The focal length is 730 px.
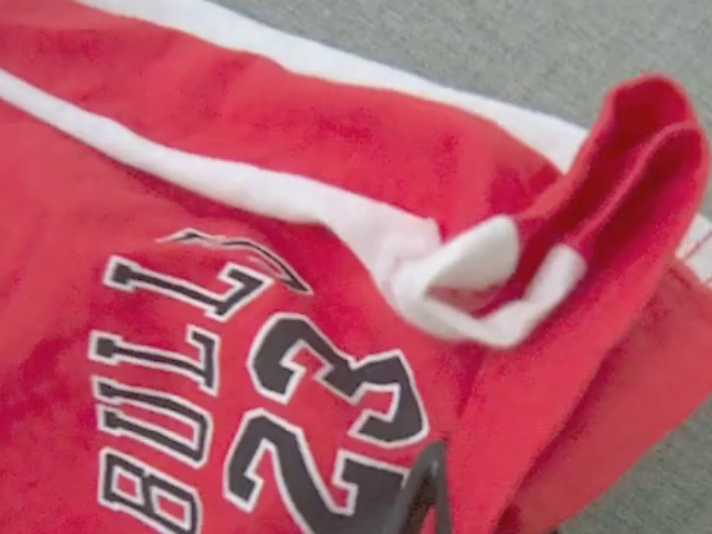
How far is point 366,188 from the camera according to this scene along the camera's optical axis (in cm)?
15.2

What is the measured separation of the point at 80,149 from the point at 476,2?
0.352 feet

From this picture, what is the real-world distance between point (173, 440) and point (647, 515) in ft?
0.304

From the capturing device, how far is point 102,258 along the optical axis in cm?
15.6

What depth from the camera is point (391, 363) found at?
13.8cm

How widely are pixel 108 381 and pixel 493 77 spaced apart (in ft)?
0.379

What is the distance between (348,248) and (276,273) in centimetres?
1.5

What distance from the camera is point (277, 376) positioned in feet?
0.470

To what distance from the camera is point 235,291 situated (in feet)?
0.495

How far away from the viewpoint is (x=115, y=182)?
170 millimetres

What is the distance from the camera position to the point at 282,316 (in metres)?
0.147

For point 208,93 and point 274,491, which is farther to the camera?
point 208,93

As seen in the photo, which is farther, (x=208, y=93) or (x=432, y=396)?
(x=208, y=93)

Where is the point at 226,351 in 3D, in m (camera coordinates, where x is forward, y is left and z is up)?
(0.147, 0.025, -0.017)

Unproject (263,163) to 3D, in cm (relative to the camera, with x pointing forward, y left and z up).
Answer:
(16.0, 1.8, 2.0)

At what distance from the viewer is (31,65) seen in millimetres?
183

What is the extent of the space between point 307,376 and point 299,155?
4.6cm

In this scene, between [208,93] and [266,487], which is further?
[208,93]

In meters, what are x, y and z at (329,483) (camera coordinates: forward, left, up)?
(0.133, 0.005, -0.040)

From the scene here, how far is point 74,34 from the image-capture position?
181 millimetres
